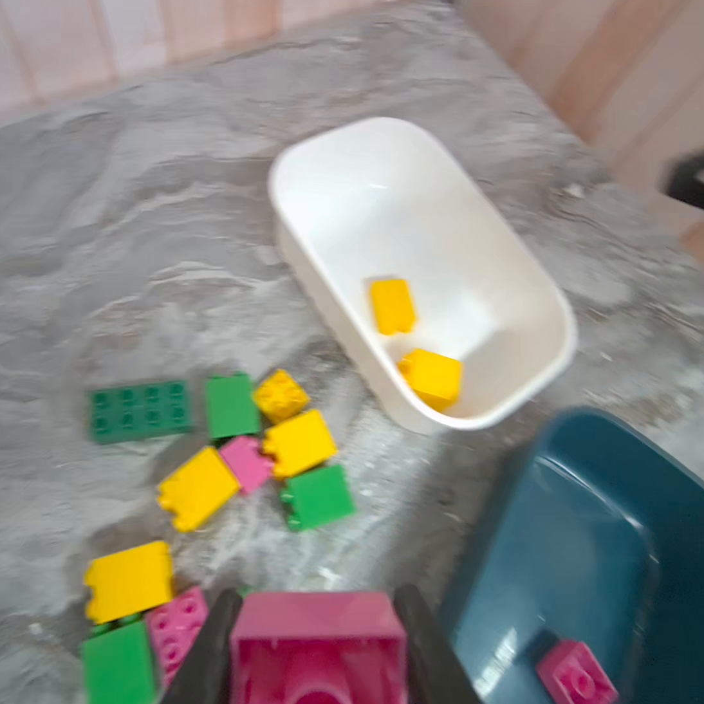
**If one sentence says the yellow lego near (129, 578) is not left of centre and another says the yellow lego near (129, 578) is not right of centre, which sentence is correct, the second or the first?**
the second

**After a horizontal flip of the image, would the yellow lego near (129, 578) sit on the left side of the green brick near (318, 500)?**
no

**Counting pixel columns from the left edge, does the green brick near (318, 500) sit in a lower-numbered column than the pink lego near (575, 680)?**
yes

